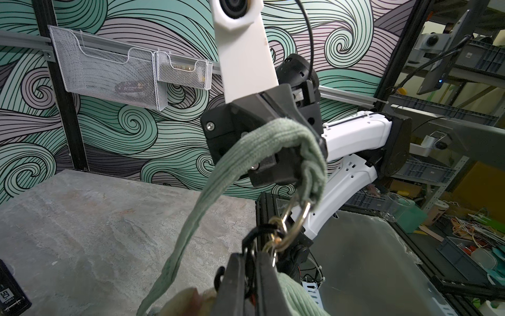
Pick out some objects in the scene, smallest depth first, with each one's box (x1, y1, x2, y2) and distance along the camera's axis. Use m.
white wire mesh basket: [156, 51, 213, 90]; 0.484 m
white wire mesh basket: [49, 26, 168, 111]; 0.502 m

